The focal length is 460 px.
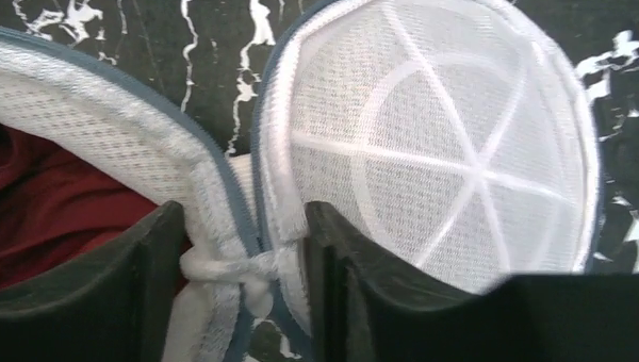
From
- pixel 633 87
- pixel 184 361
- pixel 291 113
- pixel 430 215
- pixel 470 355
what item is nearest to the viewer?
pixel 470 355

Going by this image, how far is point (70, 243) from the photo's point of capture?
14.7 centimetres

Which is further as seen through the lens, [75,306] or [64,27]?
[64,27]

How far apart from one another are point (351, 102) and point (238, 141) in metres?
0.07

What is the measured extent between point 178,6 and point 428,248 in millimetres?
163

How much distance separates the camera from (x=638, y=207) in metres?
0.22

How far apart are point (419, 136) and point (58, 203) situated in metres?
0.13

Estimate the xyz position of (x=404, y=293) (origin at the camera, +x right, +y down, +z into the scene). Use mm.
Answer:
(13, 18, 76)

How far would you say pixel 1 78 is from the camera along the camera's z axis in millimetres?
116

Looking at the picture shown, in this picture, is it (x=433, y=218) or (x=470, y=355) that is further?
(x=433, y=218)

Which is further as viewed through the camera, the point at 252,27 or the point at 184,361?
the point at 252,27

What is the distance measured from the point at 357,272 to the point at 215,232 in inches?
2.02

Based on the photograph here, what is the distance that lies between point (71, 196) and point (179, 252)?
0.05m

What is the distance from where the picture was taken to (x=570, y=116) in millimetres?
200

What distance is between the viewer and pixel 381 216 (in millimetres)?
173

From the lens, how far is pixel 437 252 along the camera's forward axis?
18.2 cm

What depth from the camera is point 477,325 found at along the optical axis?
0.04 m

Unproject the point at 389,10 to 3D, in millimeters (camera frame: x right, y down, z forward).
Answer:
(29, -72, 194)

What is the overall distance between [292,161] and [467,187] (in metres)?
0.07

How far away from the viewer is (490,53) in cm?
19.8

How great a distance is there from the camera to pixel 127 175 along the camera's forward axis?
13.1 cm

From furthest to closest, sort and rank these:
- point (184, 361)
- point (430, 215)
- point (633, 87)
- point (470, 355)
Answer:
point (633, 87)
point (430, 215)
point (184, 361)
point (470, 355)

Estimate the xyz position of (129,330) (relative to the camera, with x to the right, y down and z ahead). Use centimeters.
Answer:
(-3.7, 2.9, 8.8)
